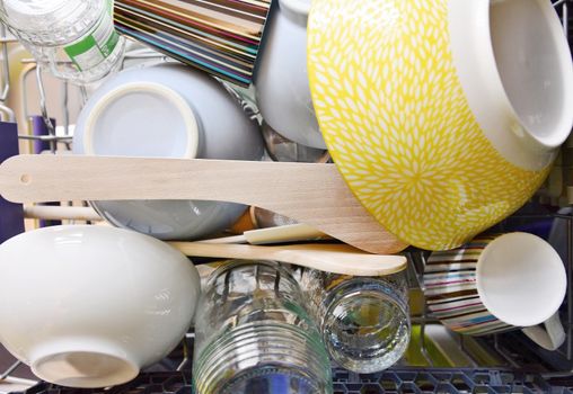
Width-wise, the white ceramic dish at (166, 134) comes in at 14.5 centimetres.
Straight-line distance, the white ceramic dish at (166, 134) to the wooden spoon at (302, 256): 14.4 centimetres.
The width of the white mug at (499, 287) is 8.0 centimetres.
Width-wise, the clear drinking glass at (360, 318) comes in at 8.8 centimetres.
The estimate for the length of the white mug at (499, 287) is 11.4 centimetres.
